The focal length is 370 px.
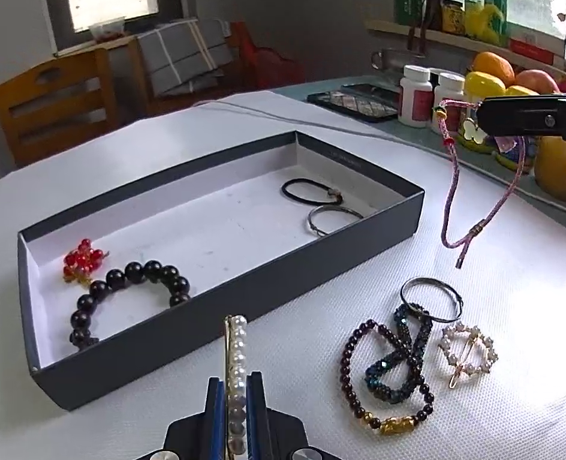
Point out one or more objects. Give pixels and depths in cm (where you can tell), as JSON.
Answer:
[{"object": "pearl hair clip", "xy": [235, 363]}, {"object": "garnet bracelet", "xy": [347, 372]}, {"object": "grey box", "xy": [237, 309]}, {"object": "round pearl clip", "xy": [469, 352], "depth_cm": 19.8}, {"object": "sparkly blue bow", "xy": [399, 351], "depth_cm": 19.7}]

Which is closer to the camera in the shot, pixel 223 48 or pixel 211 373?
pixel 211 373

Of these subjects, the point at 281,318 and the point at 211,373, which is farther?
the point at 281,318

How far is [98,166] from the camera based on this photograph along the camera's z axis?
17.84 inches

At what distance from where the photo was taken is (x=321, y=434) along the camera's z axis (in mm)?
161

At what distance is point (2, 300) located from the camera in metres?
0.245

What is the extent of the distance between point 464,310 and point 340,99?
480 millimetres

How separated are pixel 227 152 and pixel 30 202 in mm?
266

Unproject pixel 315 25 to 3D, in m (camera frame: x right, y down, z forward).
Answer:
(0.135, -0.738, 1.179)

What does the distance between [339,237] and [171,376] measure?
0.133m

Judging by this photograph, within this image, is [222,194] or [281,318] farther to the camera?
[222,194]

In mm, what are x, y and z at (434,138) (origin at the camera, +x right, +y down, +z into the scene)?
(224, -141, 502)

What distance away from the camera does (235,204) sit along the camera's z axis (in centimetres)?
33.8

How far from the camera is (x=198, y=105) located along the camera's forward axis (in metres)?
0.652

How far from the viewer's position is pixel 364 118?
548mm

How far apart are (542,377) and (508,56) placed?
0.830 meters

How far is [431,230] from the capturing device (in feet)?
1.004

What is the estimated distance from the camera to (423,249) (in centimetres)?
28.4
